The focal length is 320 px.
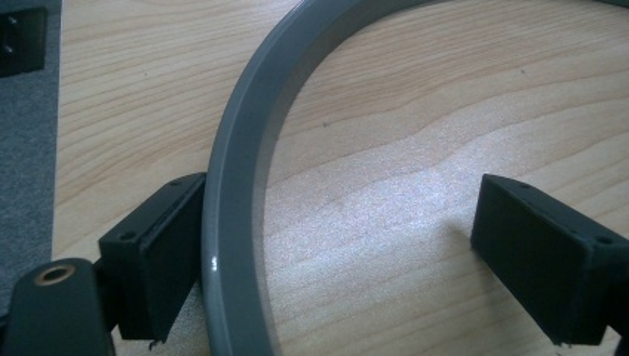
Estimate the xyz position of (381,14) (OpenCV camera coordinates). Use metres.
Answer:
(0.032, -0.076, 0.149)

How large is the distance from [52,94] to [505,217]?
1.226 metres

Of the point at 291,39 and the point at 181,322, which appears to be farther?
the point at 291,39

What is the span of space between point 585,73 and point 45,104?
1.211m

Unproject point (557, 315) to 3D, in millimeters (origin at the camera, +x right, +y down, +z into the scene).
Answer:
(49, 28, 64)

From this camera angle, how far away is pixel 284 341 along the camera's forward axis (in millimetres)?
90

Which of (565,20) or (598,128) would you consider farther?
(565,20)

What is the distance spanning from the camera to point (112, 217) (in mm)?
106

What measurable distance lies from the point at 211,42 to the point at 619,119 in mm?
170

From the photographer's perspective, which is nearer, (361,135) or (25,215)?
(361,135)

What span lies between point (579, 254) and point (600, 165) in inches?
3.19

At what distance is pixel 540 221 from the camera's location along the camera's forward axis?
0.221ft

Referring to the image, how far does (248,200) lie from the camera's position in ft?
0.280

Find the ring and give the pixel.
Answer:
[239, 165]

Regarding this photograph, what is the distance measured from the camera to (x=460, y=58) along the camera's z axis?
139mm

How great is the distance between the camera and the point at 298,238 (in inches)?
4.06

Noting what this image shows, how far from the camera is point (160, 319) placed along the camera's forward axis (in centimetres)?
6.6

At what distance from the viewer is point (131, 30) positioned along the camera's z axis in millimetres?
146
